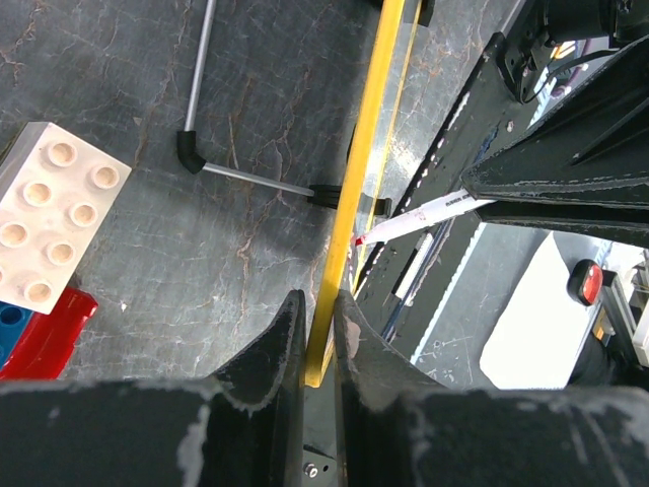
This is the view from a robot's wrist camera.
(1) Is the red plate at x=51, y=335 set back farther from the camera than the white toy brick at x=41, y=228?
Solution: yes
(2) Camera distance of the point at x=519, y=284 in centimeters?
Solution: approx. 56.1 cm
(3) Which is farther from the spot the photo was taken from, the point at x=582, y=228 or the point at x=385, y=207?
Solution: the point at x=385, y=207
(4) How far off is the point at x=589, y=224 from whoever took this picture in centimeters?
Solution: approx. 15.7 cm
(5) Work out whether the point at x=11, y=378 or the point at x=492, y=188 is the more distant one.
Solution: the point at x=11, y=378
